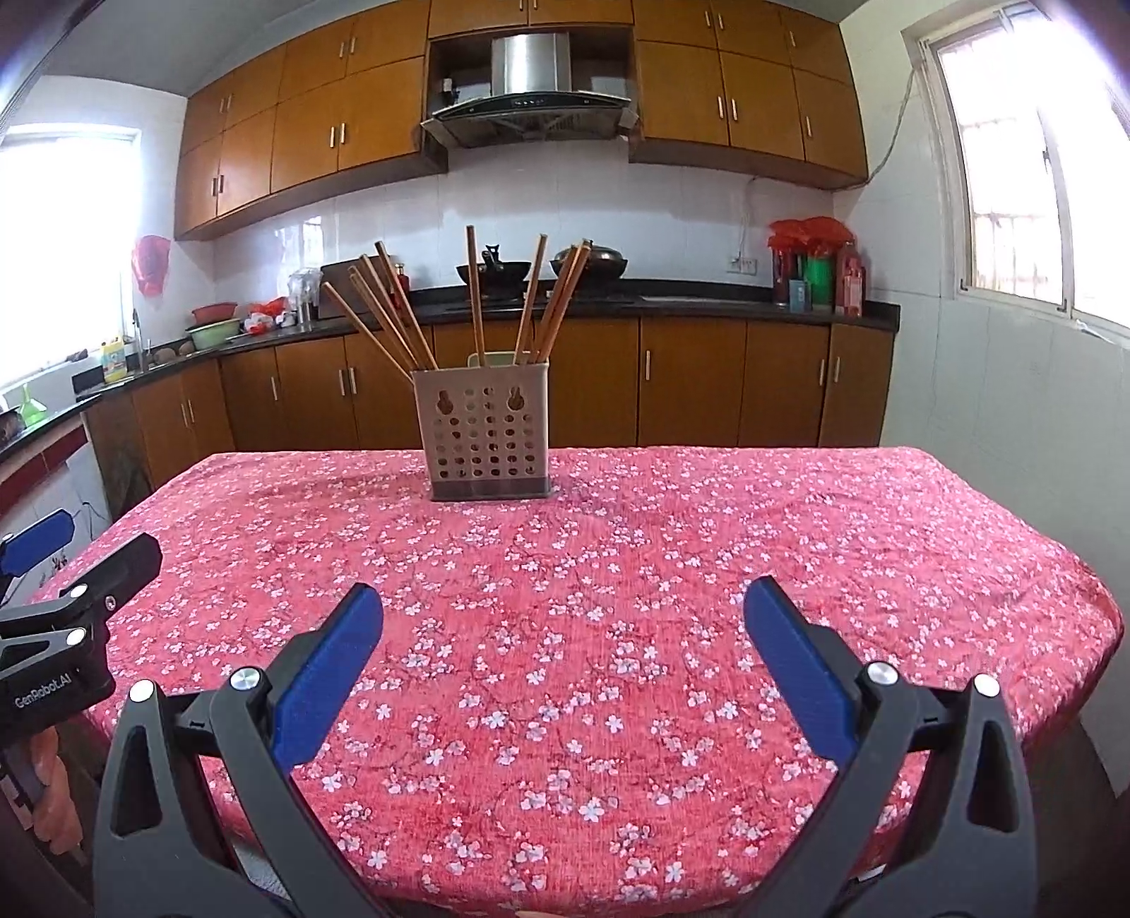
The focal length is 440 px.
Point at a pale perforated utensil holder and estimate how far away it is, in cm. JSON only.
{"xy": [484, 422], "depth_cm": 42.3}
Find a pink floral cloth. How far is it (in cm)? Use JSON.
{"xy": [566, 728], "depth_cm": 20.5}
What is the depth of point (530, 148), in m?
1.726
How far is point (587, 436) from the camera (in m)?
1.676
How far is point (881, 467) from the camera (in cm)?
50.8
